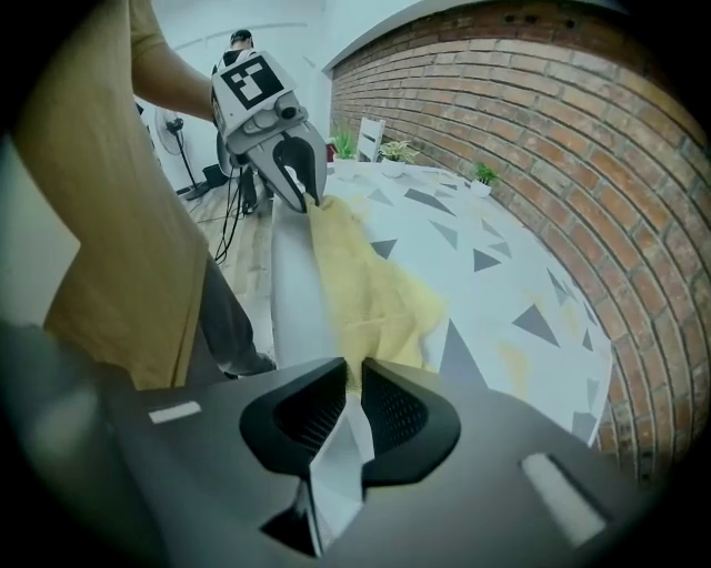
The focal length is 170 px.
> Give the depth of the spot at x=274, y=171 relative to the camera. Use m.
0.167 m
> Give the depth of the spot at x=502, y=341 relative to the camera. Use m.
0.147 m
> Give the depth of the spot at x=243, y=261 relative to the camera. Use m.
1.080 m
